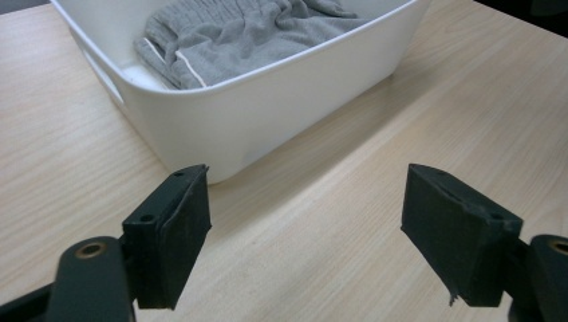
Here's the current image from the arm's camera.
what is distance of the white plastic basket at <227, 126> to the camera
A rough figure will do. 17 cm
